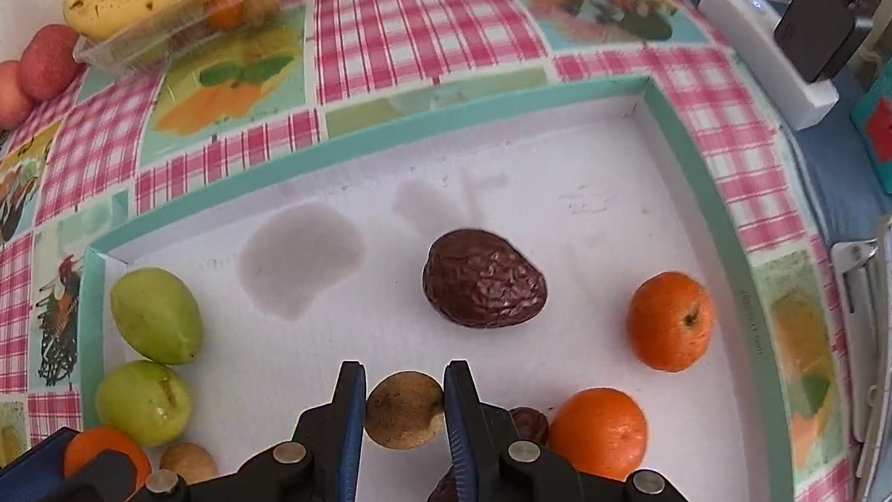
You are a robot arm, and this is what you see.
Input: Could you tell me whether the brown fruit at 478,282 would fit into a gap 7.9 centimetres wide?
Output: Yes.
Input: How long would a straight line from the brown fruit at 478,282 to the tan round fruit at 403,417 be?
Output: 5.1 centimetres.
Input: How far does the white tray lie from the point of view of this shot?
Output: 17.0 centimetres.
